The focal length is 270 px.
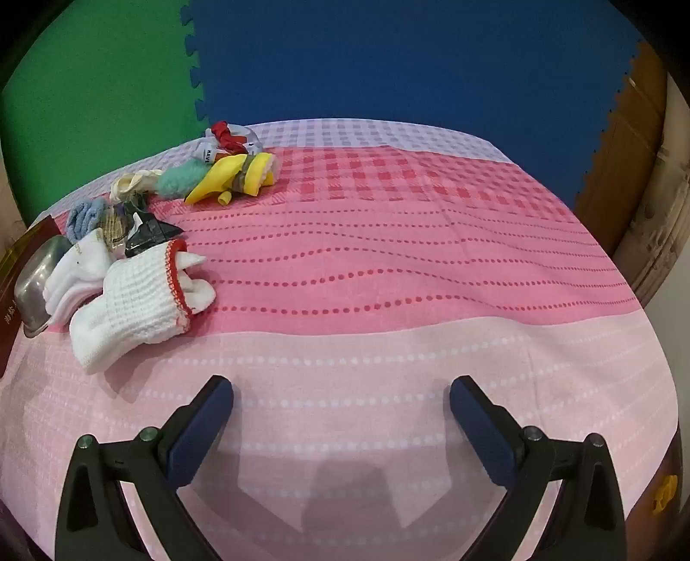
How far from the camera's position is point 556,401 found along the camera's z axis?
9.2 centimetres

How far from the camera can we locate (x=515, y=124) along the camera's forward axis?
387 millimetres

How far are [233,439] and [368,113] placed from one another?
51.3 cm

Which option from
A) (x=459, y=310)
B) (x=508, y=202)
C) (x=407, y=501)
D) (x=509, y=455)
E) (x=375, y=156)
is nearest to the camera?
(x=509, y=455)

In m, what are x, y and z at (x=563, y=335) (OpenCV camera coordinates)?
(0.142, 0.024, 0.123)

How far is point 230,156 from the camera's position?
0.656 feet

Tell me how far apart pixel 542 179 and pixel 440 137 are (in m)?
0.350

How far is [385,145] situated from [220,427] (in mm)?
378

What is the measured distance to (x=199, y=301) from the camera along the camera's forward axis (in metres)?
0.127

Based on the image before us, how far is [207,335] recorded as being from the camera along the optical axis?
13.0 centimetres

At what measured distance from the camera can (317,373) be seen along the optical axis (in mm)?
118

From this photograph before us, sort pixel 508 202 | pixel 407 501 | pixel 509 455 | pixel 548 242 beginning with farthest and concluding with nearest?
pixel 508 202, pixel 548 242, pixel 407 501, pixel 509 455

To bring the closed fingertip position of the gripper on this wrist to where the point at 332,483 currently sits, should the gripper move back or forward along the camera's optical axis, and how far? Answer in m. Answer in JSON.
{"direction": "back", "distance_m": 0.043}

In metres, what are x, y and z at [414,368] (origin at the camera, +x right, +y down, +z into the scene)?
(0.034, 0.033, 0.117)

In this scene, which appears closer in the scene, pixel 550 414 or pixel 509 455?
pixel 509 455

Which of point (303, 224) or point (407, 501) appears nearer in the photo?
point (407, 501)

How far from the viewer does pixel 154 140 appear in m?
0.380

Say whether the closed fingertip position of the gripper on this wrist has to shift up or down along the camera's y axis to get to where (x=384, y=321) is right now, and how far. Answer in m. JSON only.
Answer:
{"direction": "up", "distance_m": 0.024}

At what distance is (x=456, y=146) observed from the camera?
35.5cm

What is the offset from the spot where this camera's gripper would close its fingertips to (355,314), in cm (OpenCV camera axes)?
(0.7, -2.8, 0.9)

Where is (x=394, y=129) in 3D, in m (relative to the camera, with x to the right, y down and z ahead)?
(0.092, -0.285, 0.380)

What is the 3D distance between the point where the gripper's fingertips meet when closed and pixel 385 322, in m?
0.032

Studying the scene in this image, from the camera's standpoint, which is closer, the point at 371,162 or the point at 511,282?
the point at 511,282

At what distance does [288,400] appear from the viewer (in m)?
0.110

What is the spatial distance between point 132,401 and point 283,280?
0.115m

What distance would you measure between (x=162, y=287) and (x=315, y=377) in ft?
0.289

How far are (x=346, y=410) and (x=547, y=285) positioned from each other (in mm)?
165
